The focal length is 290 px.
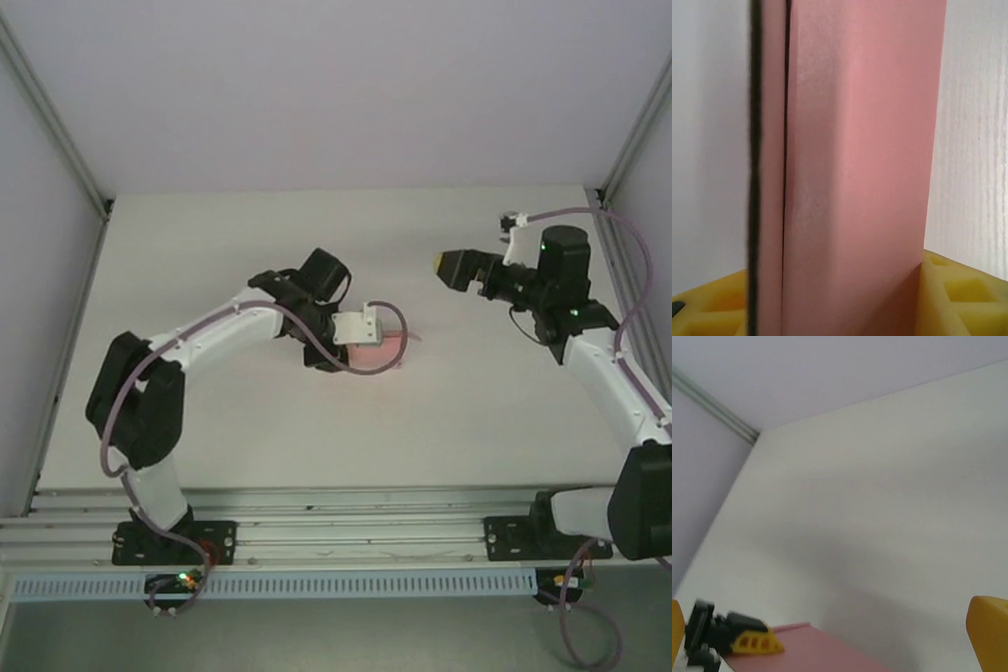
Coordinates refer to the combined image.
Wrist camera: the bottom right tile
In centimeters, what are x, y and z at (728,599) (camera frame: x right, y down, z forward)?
(-21.8, 18.6, 54.2)

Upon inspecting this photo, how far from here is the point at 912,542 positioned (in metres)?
0.368

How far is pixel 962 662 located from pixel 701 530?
2.378 ft

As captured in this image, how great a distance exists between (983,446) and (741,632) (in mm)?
353

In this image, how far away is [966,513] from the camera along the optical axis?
345mm

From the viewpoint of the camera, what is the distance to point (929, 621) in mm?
309

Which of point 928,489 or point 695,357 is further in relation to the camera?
point 695,357

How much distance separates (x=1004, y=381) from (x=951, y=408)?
7.3cm

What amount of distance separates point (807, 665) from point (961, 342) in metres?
0.458

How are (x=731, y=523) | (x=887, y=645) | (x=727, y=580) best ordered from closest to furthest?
(x=887, y=645) → (x=727, y=580) → (x=731, y=523)

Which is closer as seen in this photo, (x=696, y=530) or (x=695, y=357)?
(x=695, y=357)

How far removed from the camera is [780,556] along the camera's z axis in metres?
0.511

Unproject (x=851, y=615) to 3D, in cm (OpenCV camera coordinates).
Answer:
(1.5, 14.2, 36.6)

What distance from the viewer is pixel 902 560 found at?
0.364 meters

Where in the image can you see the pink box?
(819, 651)

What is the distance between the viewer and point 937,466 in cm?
40.4

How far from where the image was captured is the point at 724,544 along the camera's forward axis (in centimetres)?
66.1

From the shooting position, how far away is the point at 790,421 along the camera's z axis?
76.7 cm
